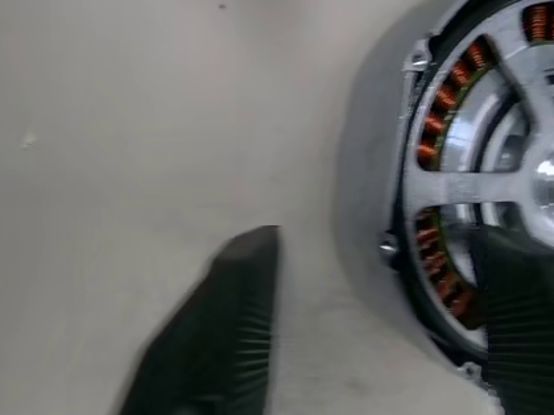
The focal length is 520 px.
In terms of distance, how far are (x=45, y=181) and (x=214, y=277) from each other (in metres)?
0.040

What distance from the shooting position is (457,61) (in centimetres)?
10.7

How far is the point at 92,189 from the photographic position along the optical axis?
106mm

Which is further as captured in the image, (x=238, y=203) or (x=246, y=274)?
(x=238, y=203)

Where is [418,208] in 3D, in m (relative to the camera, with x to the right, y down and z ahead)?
(0.029, 0.000, 0.104)

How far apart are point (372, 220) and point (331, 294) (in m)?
0.020

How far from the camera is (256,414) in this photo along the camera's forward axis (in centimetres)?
8.9

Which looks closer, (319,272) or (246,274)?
(246,274)

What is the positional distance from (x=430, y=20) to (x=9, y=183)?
0.095 meters

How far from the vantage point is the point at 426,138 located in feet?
0.351

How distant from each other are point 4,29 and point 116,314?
0.059 meters

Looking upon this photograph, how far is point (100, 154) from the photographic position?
10.6cm

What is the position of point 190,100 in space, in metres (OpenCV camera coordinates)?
(-0.018, -0.022, 0.110)

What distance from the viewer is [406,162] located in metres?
0.104

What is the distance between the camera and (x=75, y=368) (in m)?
0.109

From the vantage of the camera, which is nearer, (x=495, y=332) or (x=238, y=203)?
(x=495, y=332)

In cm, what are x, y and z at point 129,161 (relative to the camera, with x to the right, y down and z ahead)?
(-3.0, -0.9, 10.8)

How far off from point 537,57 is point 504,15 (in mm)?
12

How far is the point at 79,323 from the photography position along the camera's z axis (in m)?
0.109

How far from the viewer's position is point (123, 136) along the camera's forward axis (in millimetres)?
107
